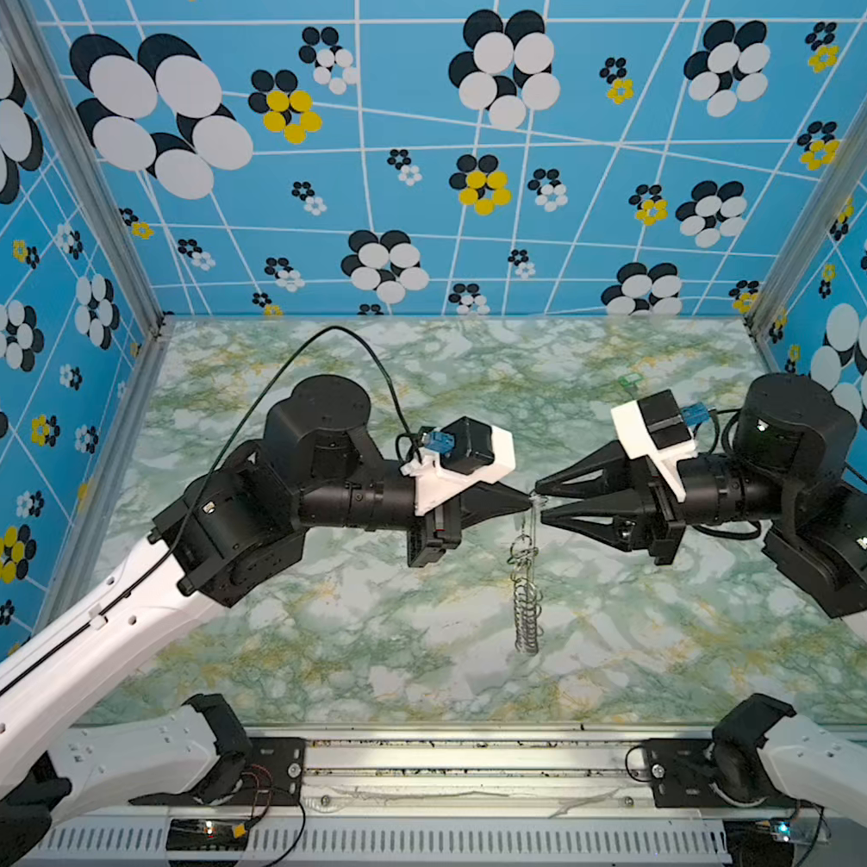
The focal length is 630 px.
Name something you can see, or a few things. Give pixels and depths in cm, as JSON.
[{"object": "aluminium base rail", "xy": [558, 802], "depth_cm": 73.3}]
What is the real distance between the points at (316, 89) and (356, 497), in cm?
69.0
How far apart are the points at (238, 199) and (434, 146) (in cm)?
33.9
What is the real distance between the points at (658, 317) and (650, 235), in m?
0.187
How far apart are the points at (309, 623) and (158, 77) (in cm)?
79.7
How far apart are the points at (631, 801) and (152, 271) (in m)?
1.098
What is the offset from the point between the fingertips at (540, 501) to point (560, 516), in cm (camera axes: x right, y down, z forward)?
1.3, 0.9, -1.7
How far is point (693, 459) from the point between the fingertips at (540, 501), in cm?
12.7
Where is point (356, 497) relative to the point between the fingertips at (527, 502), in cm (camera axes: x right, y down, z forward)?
-14.0, -1.5, -5.6
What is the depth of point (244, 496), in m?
0.461
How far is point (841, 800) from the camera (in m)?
0.563
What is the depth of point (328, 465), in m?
0.443
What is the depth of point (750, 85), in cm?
91.2
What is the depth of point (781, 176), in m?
1.018
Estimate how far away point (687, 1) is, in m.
0.834
